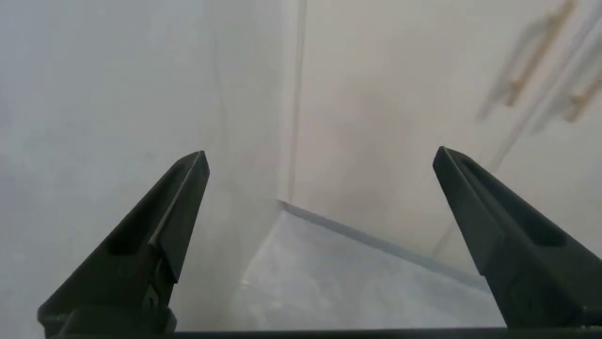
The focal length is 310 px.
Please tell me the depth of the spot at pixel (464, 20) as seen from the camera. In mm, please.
About 430 mm.

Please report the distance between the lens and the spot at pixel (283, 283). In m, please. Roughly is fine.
About 0.81 m.

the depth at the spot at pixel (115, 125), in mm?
About 288 mm.

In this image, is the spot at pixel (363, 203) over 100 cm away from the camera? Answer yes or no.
No.

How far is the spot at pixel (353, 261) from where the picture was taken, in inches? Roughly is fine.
About 34 in.

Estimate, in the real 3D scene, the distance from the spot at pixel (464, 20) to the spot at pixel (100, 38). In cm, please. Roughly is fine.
About 45 cm.

